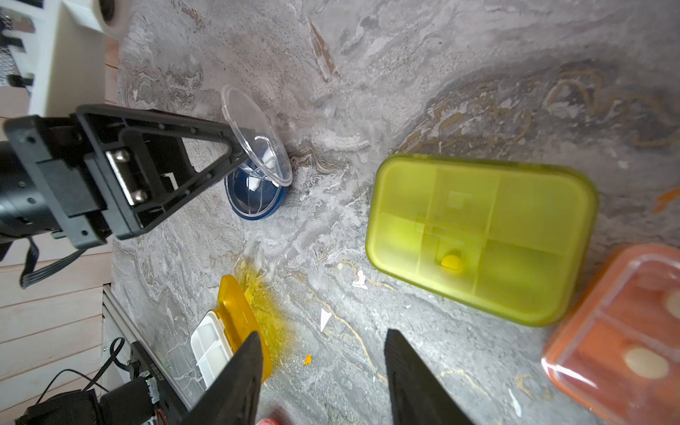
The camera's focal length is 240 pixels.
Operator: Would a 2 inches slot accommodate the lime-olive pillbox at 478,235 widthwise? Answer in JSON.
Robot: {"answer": false}
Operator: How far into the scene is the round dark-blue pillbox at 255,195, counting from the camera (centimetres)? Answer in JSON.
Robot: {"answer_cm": 22.1}
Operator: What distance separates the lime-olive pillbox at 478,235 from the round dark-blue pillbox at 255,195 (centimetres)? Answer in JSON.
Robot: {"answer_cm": 17.7}
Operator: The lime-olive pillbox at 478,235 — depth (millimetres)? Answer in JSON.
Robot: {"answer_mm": 118}
